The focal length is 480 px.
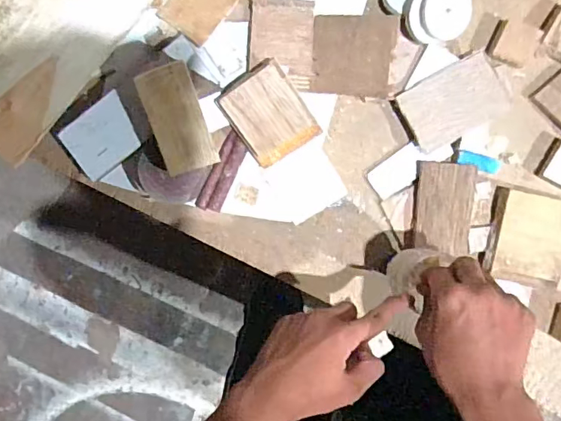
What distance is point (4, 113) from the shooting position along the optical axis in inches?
19.05

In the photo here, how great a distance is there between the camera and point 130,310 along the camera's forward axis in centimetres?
133.7

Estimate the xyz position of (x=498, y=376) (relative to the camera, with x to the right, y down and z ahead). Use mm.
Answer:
(170, 132, 412)

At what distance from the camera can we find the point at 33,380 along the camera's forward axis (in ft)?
4.38

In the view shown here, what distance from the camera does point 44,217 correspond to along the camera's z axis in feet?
4.24

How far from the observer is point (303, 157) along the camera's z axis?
21.91 inches

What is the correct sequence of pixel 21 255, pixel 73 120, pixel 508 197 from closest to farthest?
pixel 73 120, pixel 508 197, pixel 21 255

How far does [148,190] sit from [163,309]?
2.927 ft

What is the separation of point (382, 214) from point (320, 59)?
7.47 inches

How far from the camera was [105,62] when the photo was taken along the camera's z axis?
20.17 inches

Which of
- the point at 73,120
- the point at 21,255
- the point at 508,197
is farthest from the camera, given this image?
the point at 21,255

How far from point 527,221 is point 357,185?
0.607 feet

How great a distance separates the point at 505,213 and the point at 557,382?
0.697 feet

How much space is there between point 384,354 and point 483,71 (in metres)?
0.32

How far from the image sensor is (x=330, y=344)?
43.9 centimetres

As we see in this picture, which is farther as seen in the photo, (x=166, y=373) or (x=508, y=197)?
(x=166, y=373)

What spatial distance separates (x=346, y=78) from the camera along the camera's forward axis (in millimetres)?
541

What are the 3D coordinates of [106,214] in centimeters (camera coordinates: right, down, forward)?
(-49.7, 1.1, 129.7)

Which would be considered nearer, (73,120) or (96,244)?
(73,120)

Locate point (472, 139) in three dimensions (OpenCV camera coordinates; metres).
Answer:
(0.207, -0.079, 0.559)

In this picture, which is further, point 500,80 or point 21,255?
point 21,255

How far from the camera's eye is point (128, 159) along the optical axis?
0.53 metres

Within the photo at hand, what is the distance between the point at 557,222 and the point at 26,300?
129.5 cm
